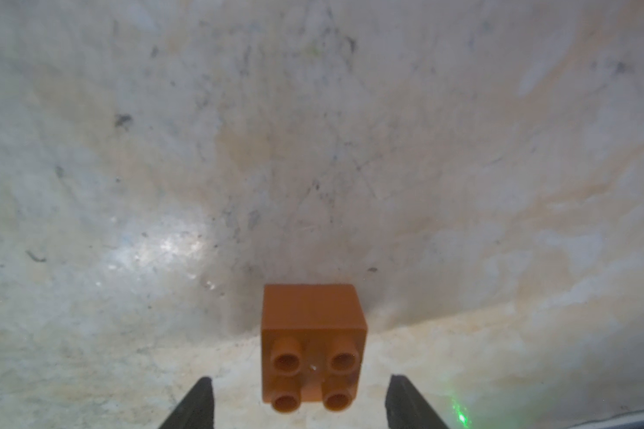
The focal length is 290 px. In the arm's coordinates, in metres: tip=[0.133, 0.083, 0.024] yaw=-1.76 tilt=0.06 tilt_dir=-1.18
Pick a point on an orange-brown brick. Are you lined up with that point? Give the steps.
Orange-brown brick: pixel (313, 346)
Where the gripper would land: (307, 382)
Offset right in the picture ~ 0.002 m
Offset up in the picture ~ 0.017 m
Picture right, in the arm's axes = (cos(yaw), sin(yaw)) = (cos(-1.76), sin(-1.76)) = (-0.188, -0.982)
Picture up, in the arm's axes = (-sin(yaw), cos(yaw)) = (0.982, -0.188)
Move = offset right * picture right + offset up * picture up = 0.002 * (-0.188, -0.982) + 0.017 * (0.982, -0.188) = (0.016, -0.005) m
New position = tip + move = (0.133, 0.083) + (0.016, -0.005) = (0.149, 0.078) m
Distance to move = sqrt(0.016**2 + (-0.005)**2) = 0.017 m
Lined up (within 0.02 m)? 0.017 < 0.02, so yes
